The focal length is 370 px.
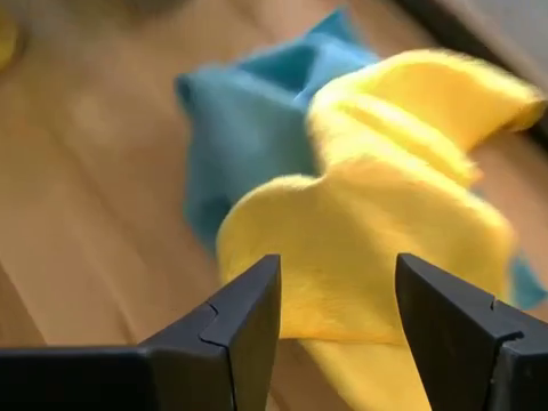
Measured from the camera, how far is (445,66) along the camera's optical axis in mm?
211

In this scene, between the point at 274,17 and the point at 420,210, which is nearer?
the point at 420,210

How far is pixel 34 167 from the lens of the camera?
262 millimetres

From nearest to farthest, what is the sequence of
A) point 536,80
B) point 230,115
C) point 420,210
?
point 420,210 < point 230,115 < point 536,80

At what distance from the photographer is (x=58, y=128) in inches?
10.57

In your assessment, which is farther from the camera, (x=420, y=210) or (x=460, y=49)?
(x=460, y=49)

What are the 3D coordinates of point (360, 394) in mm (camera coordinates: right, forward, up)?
(43, 178, -93)

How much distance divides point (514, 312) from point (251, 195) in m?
0.13

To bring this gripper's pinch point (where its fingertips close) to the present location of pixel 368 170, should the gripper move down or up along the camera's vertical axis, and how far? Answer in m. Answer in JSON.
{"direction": "up", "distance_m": 0.033}

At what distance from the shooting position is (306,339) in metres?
0.18

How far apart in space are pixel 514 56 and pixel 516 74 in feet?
0.05

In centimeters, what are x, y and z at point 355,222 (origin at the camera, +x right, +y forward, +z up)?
(3.5, 15.7, -0.7)

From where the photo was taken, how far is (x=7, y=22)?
10.87 inches

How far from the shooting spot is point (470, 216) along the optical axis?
161 millimetres

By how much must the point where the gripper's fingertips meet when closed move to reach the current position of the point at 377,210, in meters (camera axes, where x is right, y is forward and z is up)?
(0.024, 0.048, 0.016)

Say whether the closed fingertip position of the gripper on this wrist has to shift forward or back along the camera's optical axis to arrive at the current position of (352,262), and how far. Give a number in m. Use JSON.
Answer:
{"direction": "forward", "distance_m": 0.062}

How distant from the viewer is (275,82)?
0.753ft

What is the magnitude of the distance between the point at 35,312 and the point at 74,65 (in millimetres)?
173

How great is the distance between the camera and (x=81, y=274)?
23.9cm

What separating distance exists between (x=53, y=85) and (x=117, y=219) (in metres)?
0.12

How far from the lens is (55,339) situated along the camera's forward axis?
9.02 inches

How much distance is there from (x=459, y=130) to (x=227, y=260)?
15.6cm

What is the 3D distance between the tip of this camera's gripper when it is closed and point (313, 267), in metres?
0.07

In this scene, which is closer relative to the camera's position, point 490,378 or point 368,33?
point 490,378

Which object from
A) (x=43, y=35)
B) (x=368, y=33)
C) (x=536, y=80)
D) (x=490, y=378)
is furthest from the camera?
(x=43, y=35)

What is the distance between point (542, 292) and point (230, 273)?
18.2cm

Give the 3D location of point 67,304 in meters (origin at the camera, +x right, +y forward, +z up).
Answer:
(-0.124, 0.234, -0.060)
